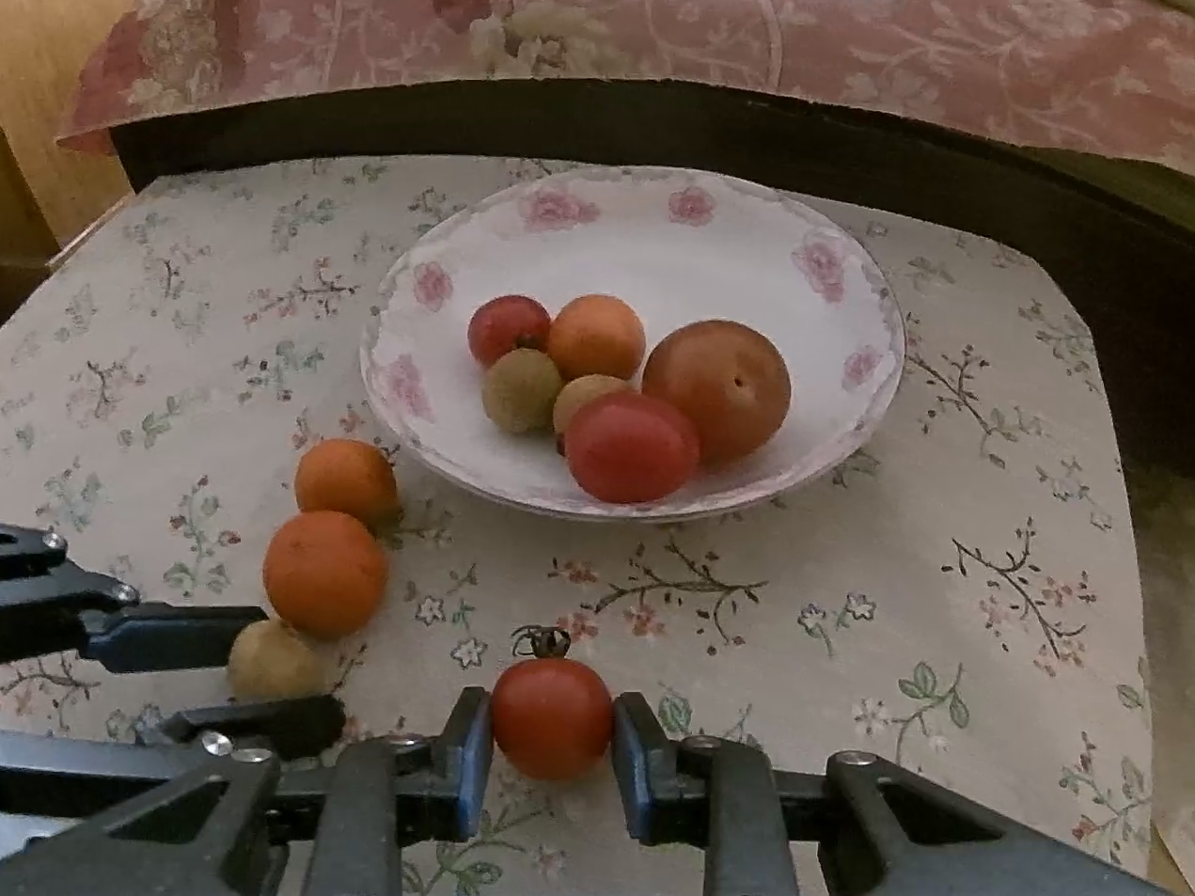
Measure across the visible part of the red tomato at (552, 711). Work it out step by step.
Physical span ≈ 2.5 cm
Edges: (552, 657), (552, 780)
Span in the image = 780 - 657 = 123 px
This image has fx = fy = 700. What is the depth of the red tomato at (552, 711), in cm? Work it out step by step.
Distance = focal length * physical span / span in the image = 700 * 2.5 / 123 = 14.2 cm
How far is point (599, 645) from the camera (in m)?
0.190
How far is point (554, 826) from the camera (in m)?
0.166
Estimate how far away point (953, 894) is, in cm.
5.2
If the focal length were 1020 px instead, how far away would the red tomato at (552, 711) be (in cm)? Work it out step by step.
Distance = focal length * physical span / span in the image = 1020 * 2.5 / 123 = 20.7 cm
